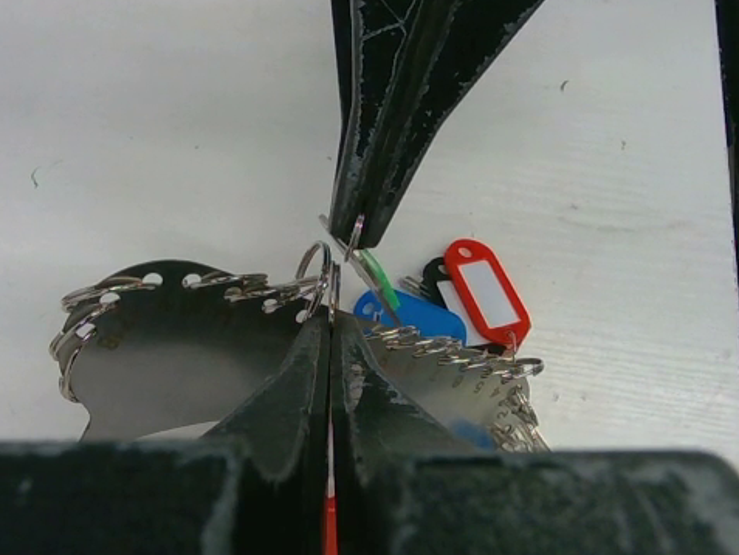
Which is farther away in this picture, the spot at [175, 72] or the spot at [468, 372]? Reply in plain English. It's the spot at [175, 72].
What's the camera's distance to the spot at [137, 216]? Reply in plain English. It's roughly 26.1 cm from the lens.
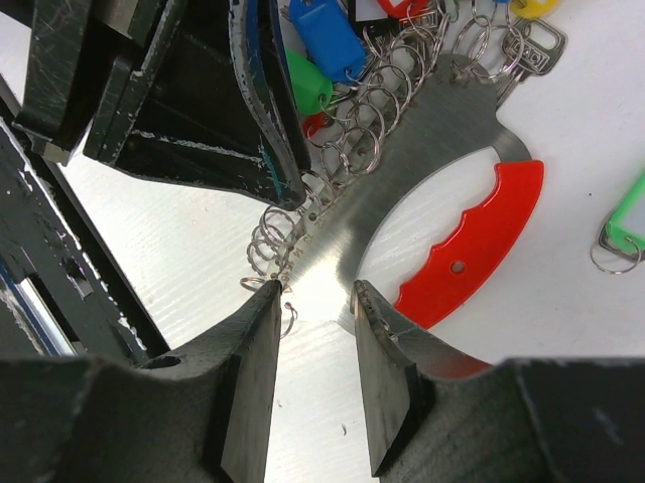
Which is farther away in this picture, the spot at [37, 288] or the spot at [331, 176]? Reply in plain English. It's the spot at [37, 288].
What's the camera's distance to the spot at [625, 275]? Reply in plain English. It's roughly 17.5 cm from the lens.
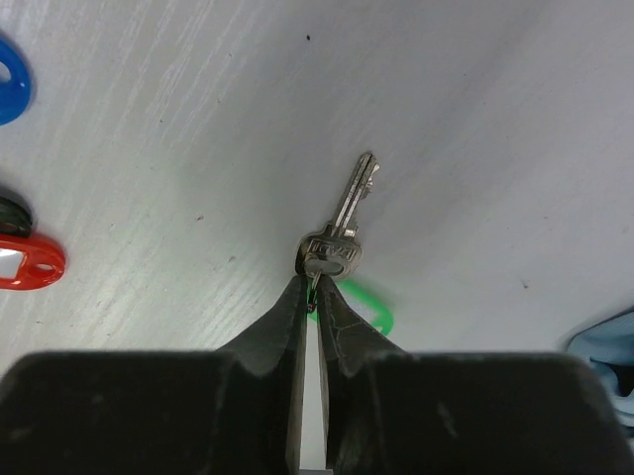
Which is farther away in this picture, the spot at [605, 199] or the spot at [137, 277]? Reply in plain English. It's the spot at [605, 199].
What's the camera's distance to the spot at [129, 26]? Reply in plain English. It's roughly 8.6 cm from the lens.
